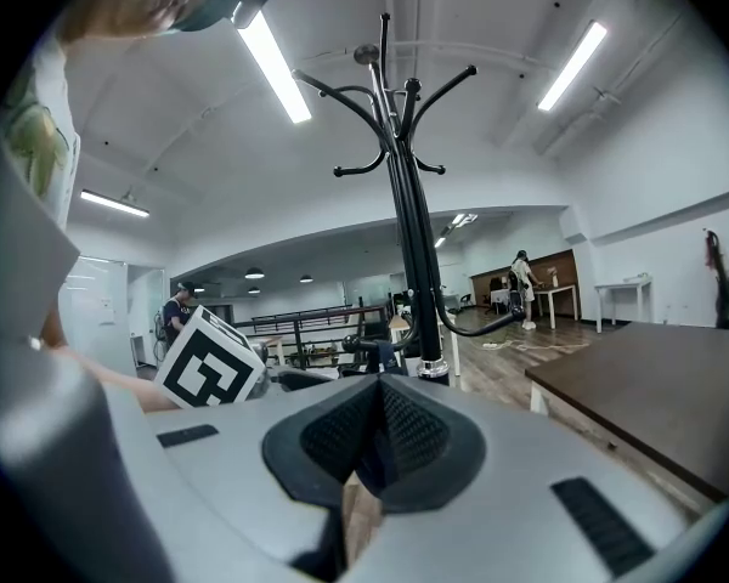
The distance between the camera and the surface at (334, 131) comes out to 1.96 m.
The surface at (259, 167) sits 2.19 m from the camera.
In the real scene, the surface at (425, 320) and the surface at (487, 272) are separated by 5.23 m, point to point.
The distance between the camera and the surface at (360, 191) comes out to 2.23 m.
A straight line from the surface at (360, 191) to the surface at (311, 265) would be 2.72 m long.
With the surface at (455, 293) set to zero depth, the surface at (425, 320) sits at -4.75 m.
